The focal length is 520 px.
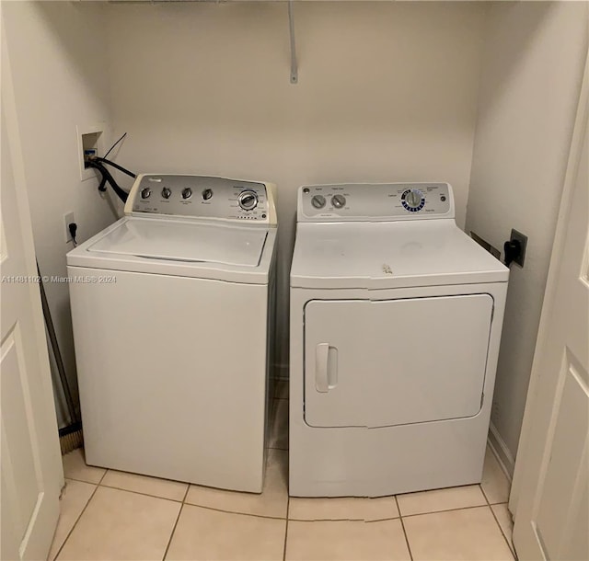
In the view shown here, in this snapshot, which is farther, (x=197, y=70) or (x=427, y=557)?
(x=197, y=70)

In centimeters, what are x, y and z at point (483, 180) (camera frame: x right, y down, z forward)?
(74, -39, 202)

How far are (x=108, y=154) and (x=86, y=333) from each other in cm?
83

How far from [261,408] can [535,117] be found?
4.12ft

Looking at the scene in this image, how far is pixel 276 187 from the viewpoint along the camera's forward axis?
6.98ft

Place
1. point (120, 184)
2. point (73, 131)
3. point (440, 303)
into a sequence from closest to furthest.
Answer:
point (440, 303) → point (73, 131) → point (120, 184)

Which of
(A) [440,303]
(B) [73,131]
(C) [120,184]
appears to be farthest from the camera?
(C) [120,184]

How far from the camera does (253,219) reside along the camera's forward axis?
1.90 metres

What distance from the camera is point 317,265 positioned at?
1.55m

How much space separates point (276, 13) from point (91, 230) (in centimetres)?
110

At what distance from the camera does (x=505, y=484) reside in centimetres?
183

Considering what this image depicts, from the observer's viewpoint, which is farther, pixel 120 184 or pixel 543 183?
pixel 120 184

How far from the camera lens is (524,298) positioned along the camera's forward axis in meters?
1.70

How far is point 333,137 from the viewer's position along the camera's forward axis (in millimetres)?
2111

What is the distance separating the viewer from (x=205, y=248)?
5.44ft

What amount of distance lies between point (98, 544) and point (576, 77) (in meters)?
1.93

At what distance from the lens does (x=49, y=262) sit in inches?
68.6

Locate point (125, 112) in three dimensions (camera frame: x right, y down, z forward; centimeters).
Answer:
(-70, -69, 213)

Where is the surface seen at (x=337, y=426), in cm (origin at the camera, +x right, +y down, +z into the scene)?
(14, 47, 167)

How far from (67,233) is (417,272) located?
1.22 m

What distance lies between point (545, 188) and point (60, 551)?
1.83 metres

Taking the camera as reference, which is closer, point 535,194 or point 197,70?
point 535,194

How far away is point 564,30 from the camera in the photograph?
1427mm
